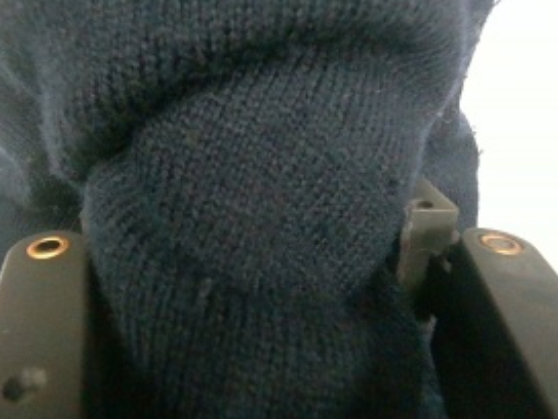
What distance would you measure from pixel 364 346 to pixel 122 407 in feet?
0.13

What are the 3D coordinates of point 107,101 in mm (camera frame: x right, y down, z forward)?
(-24, -15, 60)

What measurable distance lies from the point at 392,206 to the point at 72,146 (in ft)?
0.17

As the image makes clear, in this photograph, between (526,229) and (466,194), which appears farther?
(526,229)

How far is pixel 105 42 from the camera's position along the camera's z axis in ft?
0.19

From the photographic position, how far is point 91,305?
64 millimetres

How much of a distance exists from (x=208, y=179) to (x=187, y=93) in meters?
0.01

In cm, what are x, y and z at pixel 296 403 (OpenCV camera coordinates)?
(0.2, 2.9, 6.7)

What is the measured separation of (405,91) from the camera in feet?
0.23

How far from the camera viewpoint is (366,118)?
0.07 m

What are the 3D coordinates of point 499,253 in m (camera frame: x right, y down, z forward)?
(0.037, 0.007, 0.080)

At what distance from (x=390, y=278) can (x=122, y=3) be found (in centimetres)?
6.2

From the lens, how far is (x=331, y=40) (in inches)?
2.45

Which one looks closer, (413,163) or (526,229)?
(413,163)

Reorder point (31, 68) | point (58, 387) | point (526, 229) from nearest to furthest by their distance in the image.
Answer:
point (58, 387) < point (31, 68) < point (526, 229)

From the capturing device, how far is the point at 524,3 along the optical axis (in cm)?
25.6

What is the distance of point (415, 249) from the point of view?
85 mm

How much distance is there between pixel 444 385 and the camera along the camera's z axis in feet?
0.27

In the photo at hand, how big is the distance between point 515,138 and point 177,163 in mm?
245

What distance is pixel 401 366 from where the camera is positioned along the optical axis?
0.251 feet

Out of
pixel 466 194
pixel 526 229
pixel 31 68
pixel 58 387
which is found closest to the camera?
pixel 58 387

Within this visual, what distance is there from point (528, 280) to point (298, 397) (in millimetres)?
40
